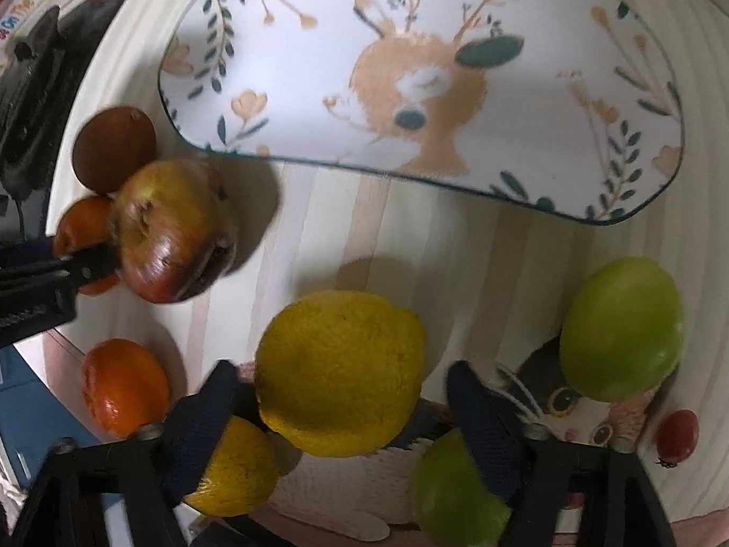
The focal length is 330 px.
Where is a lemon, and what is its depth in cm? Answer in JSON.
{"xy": [338, 362], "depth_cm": 9.6}
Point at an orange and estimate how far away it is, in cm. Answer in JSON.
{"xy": [126, 388], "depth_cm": 14.3}
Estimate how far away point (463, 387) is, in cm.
9.3
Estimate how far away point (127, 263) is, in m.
0.116
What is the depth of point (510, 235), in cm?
12.8
